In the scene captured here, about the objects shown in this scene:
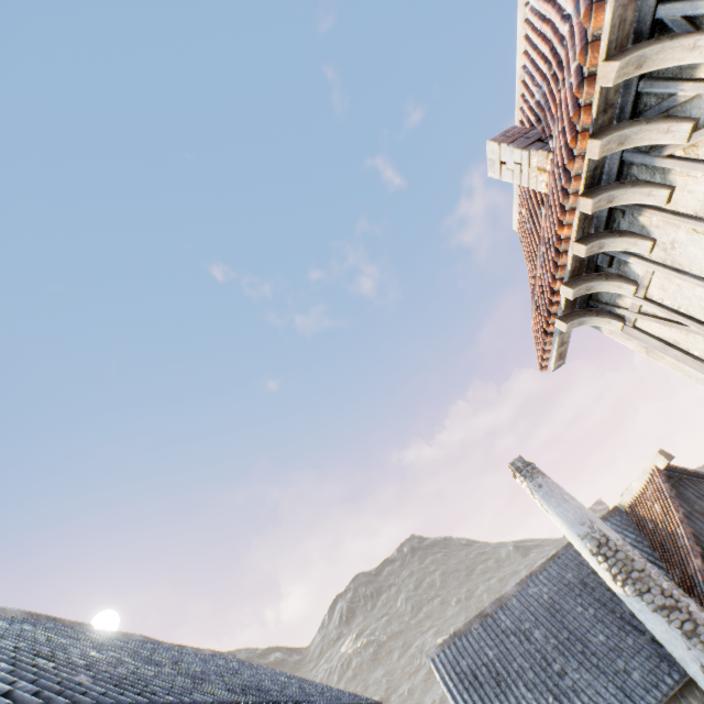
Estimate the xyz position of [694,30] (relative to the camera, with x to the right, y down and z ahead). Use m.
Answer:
(2.28, -2.14, 2.34)

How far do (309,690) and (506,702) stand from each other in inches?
192

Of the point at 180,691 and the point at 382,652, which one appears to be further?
the point at 382,652

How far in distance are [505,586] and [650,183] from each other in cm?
8331

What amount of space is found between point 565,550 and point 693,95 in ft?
41.0

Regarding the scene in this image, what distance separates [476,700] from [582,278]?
34.3 ft

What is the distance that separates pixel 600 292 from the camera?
4.19 meters

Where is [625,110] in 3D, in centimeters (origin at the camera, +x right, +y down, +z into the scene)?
(226, -200, 291)

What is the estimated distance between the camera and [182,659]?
19.1 ft

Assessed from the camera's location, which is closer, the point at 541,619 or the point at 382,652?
the point at 541,619

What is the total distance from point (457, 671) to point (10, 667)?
10835 mm

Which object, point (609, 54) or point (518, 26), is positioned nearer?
point (609, 54)

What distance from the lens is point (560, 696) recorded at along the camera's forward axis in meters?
7.88

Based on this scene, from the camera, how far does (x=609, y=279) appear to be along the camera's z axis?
3826 millimetres

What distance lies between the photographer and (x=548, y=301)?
4.35m

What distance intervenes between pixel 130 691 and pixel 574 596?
11.3 metres

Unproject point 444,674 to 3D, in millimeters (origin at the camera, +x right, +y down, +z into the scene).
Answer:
(2507, 8706, 9492)

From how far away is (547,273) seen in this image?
440 cm

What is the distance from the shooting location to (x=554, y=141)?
408 centimetres

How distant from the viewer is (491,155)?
529cm

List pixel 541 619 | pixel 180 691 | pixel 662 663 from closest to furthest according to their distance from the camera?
pixel 180 691
pixel 662 663
pixel 541 619

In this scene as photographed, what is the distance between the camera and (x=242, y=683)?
486 cm

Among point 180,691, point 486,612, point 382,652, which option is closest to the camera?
point 180,691
